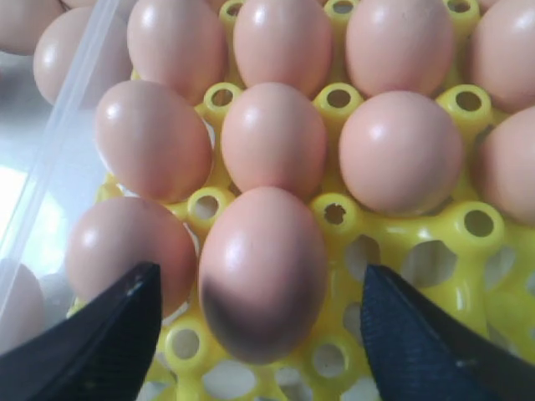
Question: Compute the distance between the fingertips and the seated egg. [cm]
Answer: 1.0 cm

